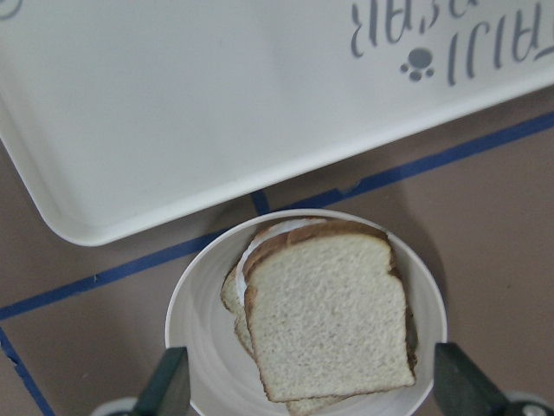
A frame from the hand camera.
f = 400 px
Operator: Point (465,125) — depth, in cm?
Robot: It's roughly 26.6 cm from the lens.
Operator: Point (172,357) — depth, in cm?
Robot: It's roughly 13.5 cm from the lens.
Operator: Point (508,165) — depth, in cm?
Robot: It's roughly 27.2 cm from the lens.
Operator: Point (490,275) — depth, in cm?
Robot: It's roughly 29.5 cm from the lens.
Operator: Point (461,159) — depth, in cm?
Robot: It's roughly 27.2 cm from the lens.
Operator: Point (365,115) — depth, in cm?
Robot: It's roughly 26.4 cm from the lens.
